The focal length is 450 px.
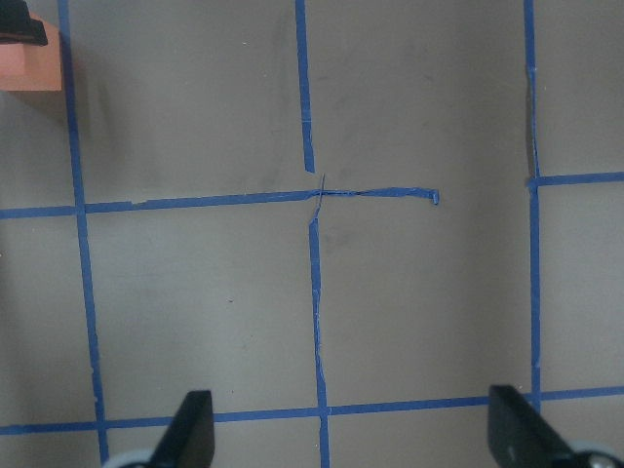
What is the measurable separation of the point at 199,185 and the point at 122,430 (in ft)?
0.947

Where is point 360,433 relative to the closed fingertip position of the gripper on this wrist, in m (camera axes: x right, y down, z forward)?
(0.040, 0.167, 0.350)

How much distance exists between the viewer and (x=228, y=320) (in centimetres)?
49.7

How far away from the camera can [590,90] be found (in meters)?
0.478

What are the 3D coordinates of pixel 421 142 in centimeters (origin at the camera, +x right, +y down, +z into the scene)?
(11.4, -9.7, 48.1)

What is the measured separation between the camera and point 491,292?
19.59 inches

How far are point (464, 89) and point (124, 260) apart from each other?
0.405 metres

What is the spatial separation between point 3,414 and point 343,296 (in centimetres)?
40.4

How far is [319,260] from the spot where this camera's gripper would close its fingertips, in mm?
333

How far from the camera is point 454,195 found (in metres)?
0.487

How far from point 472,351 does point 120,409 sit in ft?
1.303

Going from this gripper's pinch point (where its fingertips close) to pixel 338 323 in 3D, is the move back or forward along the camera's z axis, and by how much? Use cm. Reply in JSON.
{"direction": "forward", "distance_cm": 33.8}

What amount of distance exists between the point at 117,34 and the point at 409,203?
1.151 ft

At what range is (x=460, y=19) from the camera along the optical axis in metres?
0.470

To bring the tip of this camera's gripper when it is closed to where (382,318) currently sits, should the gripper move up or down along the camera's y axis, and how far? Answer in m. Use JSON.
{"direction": "down", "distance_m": 0.035}

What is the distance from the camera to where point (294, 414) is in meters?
0.507

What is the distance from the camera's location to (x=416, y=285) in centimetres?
49.6

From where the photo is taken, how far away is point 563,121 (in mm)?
481

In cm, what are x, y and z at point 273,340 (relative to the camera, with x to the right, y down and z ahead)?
(-4.5, 11.8, 50.0)

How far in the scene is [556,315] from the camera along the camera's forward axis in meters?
0.501

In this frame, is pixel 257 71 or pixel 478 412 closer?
pixel 257 71

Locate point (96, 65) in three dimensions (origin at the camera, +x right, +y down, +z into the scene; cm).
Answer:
(-22.5, -17.4, 46.7)

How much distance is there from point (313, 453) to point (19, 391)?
0.336 m

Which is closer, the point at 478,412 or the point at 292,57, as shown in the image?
the point at 292,57
